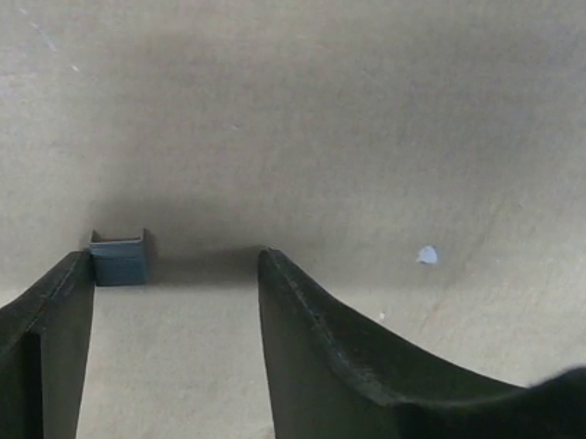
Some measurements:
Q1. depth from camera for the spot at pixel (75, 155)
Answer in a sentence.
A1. The distance between the lens and the spot at pixel (75, 155) is 13.1 cm.

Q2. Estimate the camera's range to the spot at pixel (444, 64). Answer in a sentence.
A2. Measured from the camera, the spot at pixel (444, 64) is 13.5 cm away.

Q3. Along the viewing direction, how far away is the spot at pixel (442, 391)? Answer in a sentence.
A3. The photo places the spot at pixel (442, 391) at a depth of 7.0 cm.

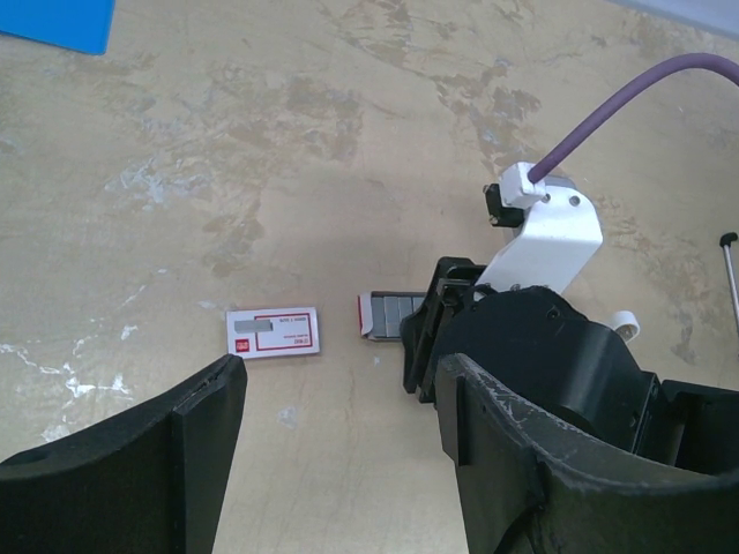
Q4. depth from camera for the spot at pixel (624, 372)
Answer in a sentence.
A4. The distance between the lens and the spot at pixel (624, 372) is 18.2 cm.

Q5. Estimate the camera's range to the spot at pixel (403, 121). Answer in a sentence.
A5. Measured from the camera, the spot at pixel (403, 121) is 48.7 cm away.

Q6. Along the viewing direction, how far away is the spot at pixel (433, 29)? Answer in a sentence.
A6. The photo places the spot at pixel (433, 29) at a depth of 53.3 cm.

